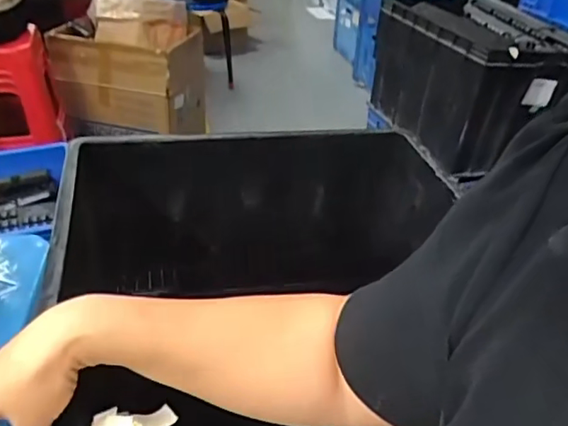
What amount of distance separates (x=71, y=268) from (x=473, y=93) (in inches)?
38.82

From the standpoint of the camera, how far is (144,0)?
6.327 feet

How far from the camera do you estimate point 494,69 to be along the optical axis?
127.5 cm

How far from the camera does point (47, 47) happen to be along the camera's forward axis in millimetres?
2000

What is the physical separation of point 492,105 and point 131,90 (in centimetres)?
124.8

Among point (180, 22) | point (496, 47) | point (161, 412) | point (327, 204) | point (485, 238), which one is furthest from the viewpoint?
point (180, 22)

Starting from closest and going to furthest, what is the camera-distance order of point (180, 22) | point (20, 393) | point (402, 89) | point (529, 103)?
point (20, 393) < point (529, 103) < point (402, 89) < point (180, 22)

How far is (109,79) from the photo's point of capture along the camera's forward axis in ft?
6.462

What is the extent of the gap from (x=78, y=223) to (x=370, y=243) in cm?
47.0

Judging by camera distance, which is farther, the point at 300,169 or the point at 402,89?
the point at 402,89

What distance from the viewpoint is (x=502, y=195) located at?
0.782 feet

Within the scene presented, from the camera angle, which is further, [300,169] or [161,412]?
[300,169]

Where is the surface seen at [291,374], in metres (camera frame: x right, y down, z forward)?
(0.005, 0.116, 0.405)

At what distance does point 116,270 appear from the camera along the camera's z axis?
89.3cm

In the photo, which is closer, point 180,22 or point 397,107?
point 397,107

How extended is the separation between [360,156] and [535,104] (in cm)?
79.3

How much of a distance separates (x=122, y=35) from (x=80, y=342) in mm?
1817

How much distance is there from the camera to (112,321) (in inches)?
15.04

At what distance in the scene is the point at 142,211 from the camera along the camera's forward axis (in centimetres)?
87.3

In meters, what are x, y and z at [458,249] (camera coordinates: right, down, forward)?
(0.082, 0.017, 0.260)

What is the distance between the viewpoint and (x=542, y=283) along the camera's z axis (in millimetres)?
210

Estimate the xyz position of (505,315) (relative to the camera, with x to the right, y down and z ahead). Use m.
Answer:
(0.087, 0.040, 0.220)

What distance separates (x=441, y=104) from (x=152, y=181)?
94.5 centimetres
